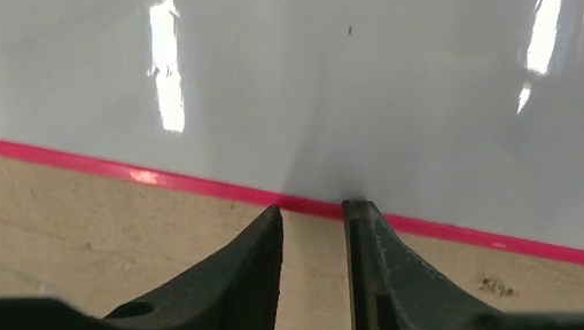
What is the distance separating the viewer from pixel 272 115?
0.14 metres

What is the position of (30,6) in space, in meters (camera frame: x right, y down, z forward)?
(-0.070, -0.043, 0.137)

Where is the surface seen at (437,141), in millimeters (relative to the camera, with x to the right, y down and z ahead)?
(43, -7, 142)

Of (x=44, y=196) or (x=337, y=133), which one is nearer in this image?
(x=337, y=133)

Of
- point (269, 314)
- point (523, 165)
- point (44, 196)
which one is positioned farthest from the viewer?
point (44, 196)

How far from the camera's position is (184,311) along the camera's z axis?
0.253 feet

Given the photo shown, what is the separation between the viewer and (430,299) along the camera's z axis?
78 millimetres

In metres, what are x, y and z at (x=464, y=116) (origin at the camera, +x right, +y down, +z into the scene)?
(0.050, -0.014, 0.137)

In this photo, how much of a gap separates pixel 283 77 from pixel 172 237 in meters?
0.07

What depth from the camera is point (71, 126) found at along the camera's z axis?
0.15 m

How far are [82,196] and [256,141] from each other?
62 millimetres

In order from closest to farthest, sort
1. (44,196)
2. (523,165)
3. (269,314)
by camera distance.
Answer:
(269,314), (523,165), (44,196)

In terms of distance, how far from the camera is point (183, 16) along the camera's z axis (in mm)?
133

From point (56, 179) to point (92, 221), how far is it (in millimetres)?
18

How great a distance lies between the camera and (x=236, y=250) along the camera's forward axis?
0.350 feet

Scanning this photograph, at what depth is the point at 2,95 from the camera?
0.15 meters

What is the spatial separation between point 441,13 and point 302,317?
118 millimetres

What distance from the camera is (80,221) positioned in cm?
17.2

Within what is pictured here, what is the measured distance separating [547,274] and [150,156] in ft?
0.45

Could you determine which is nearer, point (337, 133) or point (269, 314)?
point (269, 314)

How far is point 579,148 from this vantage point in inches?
5.39

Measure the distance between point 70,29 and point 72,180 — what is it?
0.164 ft

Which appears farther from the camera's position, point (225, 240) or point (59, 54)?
point (225, 240)
